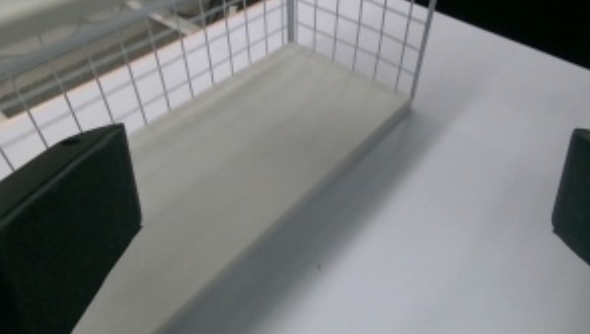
(1) farther from camera: pixel (188, 133) or pixel (329, 242)?
Solution: pixel (188, 133)
(2) How far does pixel (427, 168) lie from the point of view of this shot in centimeters?
Solution: 36.4
(3) distance from camera to pixel (49, 284) in centimeters?
Solution: 6.6
(4) For this image, determine the depth of pixel (574, 288). Give it in centimeters.
Solution: 28.6
(5) Range to pixel (385, 174) in centimeters?
Solution: 35.9
(6) What's the depth to pixel (244, 39) in centimeters?
Solution: 49.2
(7) How much distance lies between pixel (385, 174) and pixel (574, 288), point to point in centimeters?
Solution: 15.5
